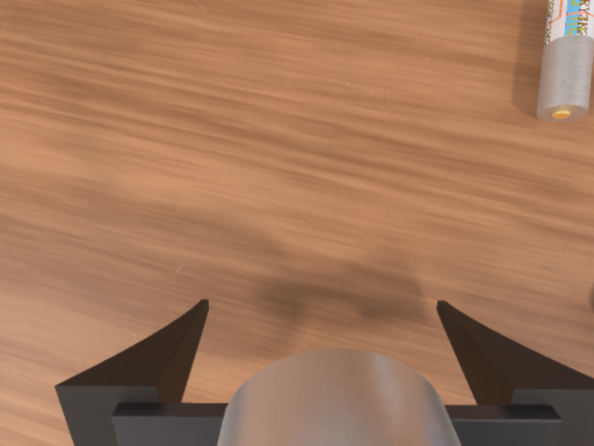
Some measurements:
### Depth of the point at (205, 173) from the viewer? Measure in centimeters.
20.7 cm.

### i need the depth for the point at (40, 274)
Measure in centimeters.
20.7 cm.

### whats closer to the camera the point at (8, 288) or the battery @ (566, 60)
The battery @ (566, 60).

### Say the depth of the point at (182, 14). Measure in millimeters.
222 mm.

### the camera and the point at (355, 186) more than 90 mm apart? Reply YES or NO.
YES.

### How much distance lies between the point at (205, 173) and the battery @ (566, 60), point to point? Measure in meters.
0.191 m.

